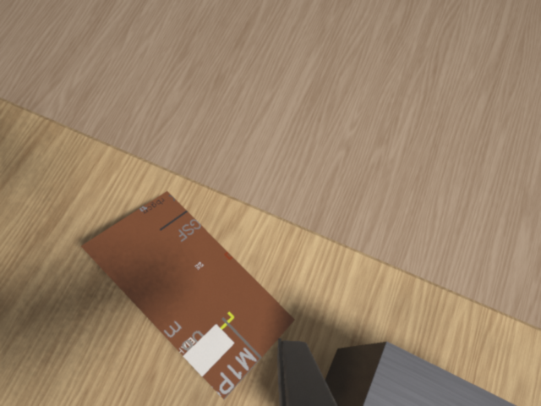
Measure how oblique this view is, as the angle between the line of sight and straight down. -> About 20°.
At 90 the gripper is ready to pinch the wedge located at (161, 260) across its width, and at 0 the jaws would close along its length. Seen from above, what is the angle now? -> About 43°.
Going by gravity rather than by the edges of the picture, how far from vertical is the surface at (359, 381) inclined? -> About 0°.
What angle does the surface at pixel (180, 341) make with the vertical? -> About 68°.
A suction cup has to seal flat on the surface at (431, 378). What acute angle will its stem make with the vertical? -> About 0°.
